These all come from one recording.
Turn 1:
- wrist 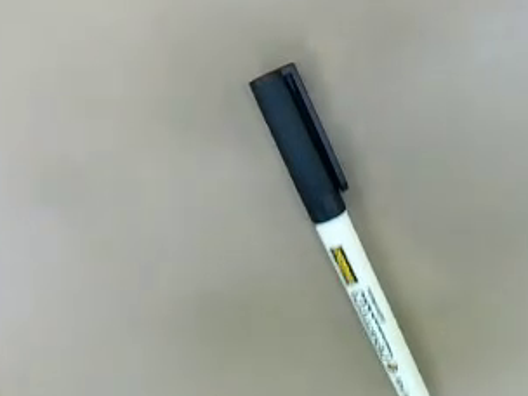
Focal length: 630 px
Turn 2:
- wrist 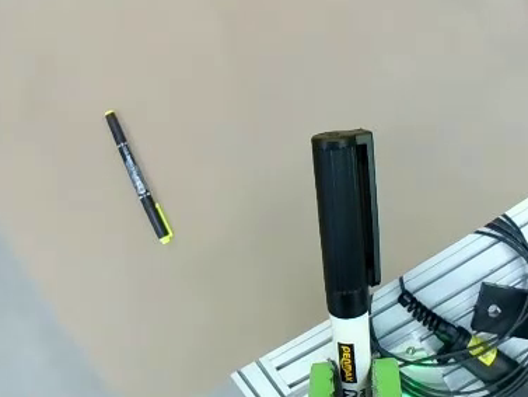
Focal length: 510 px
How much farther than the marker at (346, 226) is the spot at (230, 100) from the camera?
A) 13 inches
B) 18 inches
A)
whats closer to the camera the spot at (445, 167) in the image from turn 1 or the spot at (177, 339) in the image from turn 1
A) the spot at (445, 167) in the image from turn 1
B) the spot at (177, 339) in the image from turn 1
A)
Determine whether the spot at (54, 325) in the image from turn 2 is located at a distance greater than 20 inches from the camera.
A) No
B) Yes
B)
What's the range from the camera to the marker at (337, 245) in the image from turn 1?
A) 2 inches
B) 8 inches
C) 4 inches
B)
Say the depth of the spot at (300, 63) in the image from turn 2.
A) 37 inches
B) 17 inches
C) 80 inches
B)
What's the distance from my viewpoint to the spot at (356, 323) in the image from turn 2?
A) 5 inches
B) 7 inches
A)
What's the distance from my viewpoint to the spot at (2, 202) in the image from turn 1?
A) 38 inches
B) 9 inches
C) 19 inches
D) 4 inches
B)
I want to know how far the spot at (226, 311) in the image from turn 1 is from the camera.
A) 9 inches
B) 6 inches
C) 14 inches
A)
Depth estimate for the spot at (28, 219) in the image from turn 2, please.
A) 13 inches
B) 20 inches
B)
